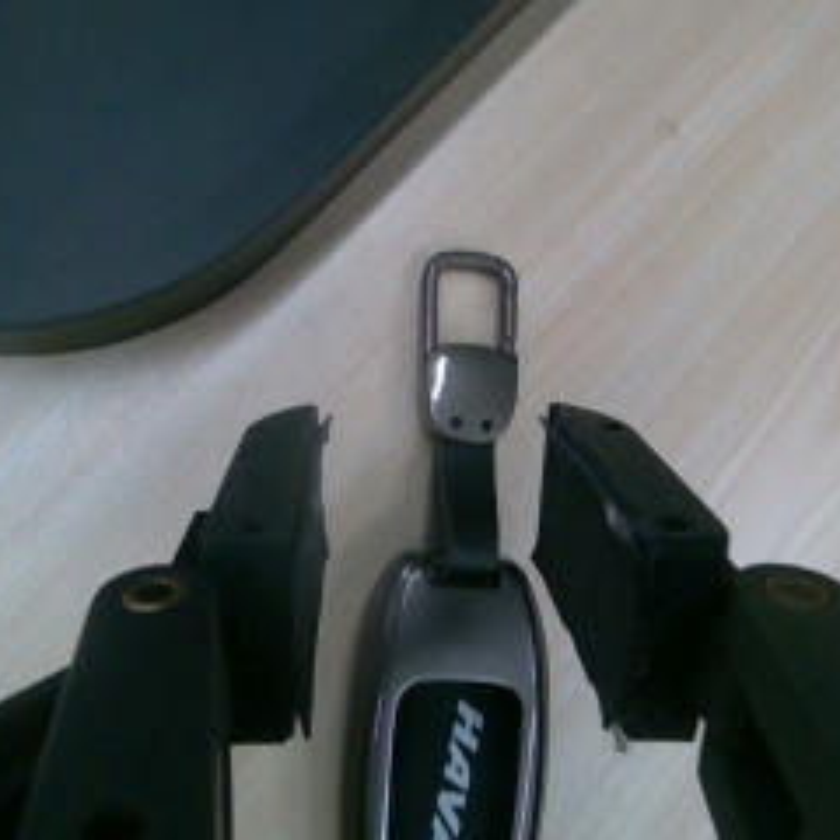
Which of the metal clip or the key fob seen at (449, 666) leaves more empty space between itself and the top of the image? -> The key fob
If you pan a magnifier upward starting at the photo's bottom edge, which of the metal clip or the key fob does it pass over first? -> The key fob
